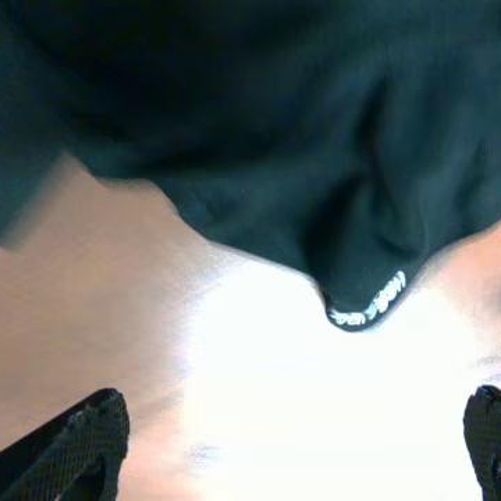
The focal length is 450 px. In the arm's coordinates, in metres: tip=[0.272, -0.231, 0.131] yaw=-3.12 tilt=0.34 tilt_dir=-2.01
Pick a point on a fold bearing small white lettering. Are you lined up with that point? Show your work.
Fold bearing small white lettering: pixel (368, 302)
Going straight down, the gripper lands at: (253, 274)
Error right in the image ≈ 0.062 m
Error up in the image ≈ -0.016 m
Image right, in the arm's axes = (cos(yaw), sin(yaw)) = (cos(-3.12), sin(-3.12)) = (-1.000, -0.022)
Image up, in the arm's axes = (-sin(yaw), cos(yaw)) = (0.022, -1.000)
Move = error right × image right + error up × image up = 0.062 × (-1.000, -0.022) + (-0.016) × (0.022, -1.000) = (-0.062, 0.015) m
Goal = tip + move = (0.272, -0.231) + (-0.062, 0.015) = (0.210, -0.216) m
Distance to move = √((-0.062)² + 0.015²) = 0.064 m
Lined up (within 0.02 m)? 0.064 ≥ 0.02, so no
